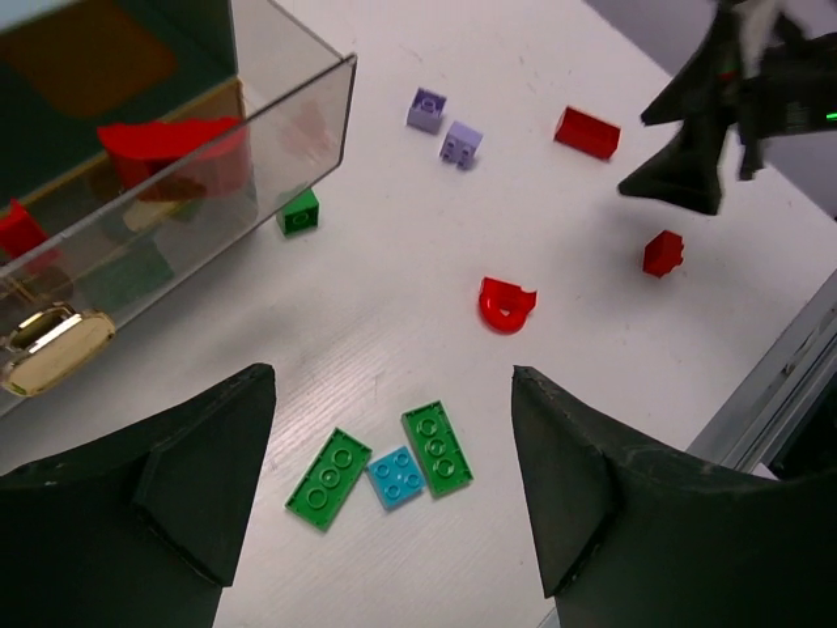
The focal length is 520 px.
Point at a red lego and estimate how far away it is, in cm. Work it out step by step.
Position in the image: (591, 136)
Opposite edges: (560, 123), (616, 146)
Size in pixels = √((616 - 560)² + (146 - 123)²) = 61 px
Physical size ≈ 6.4 cm
Depth = focal length · physical size / size in pixels = 520 · 6.4 / 61 = 54.6 cm
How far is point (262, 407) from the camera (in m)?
0.139
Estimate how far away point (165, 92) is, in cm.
28.0
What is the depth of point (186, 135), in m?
0.233
